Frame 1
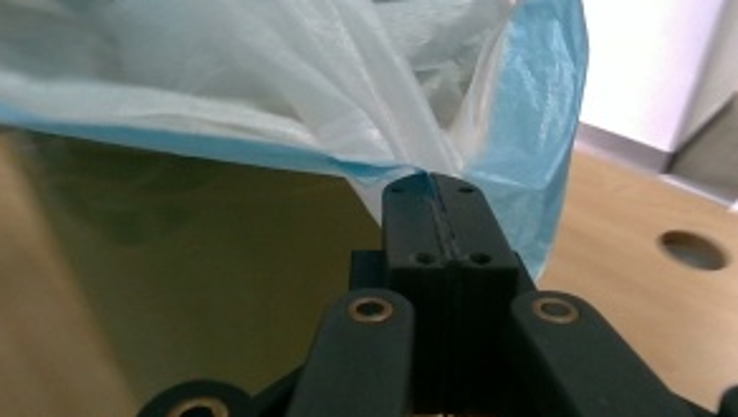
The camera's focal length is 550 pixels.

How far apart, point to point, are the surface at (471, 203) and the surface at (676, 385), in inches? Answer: ~11.2 inches
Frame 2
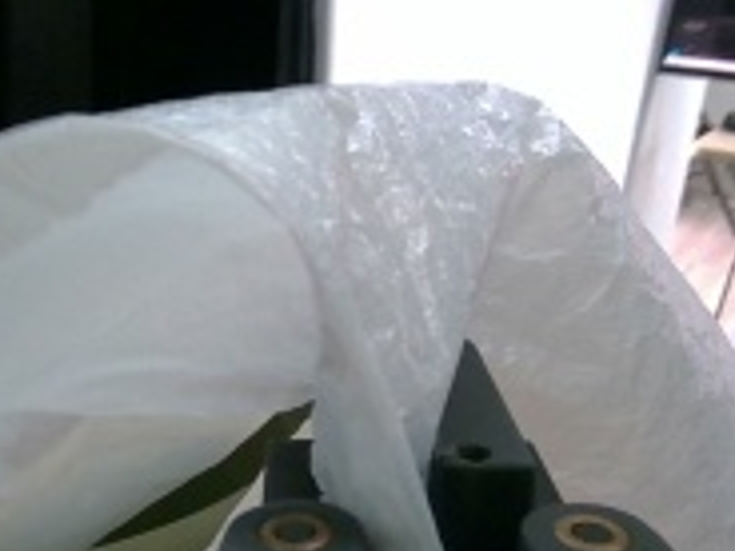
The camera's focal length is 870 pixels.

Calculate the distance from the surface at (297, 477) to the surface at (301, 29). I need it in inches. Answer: ~64.7 inches
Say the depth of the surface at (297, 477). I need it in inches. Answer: ~3.6 inches
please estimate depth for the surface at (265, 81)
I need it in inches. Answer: ~65.7 inches
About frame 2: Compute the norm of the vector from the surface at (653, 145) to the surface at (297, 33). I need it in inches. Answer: ~31.3 inches
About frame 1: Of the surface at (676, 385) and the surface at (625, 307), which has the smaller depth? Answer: the surface at (676, 385)
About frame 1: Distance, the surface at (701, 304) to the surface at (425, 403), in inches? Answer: ~14.2 inches
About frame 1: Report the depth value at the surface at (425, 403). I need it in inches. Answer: ~3.3 inches
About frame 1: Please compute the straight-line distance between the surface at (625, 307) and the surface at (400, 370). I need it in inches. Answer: ~13.8 inches
